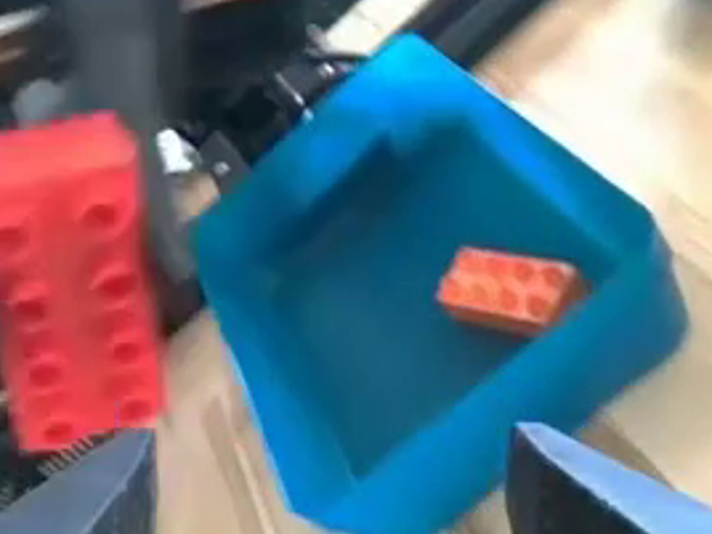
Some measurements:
Work out how far the spot at (625, 181) is from the camera's viewpoint. Answer in inches. A rough figure will do. Just the number.
Answer:
18
From the camera's viewpoint, is the spot at (375, 431) closer in than the spot at (458, 471)? Write 1 for yes and 0 for no.
Answer:
0
What is the depth value of the spot at (585, 197) in inches? A rough figure will do. Just the number.
Answer:
16
What's the distance to the spot at (668, 445) from the camera position in inches? A rough figure will do. Just the number.
Answer:
14
In this picture, how far from the camera is the spot at (630, 240) in inches? A rough figure will do. Just the number.
Answer:
15
What is the Euclidean distance between the spot at (630, 240) and the spot at (375, 431) in inches? A rough figure will do. Just the number.
Answer:
6
From where this photo was taken, how far away is the spot at (694, 267) in inches? A rough figure will do. Just the number.
Answer:
16
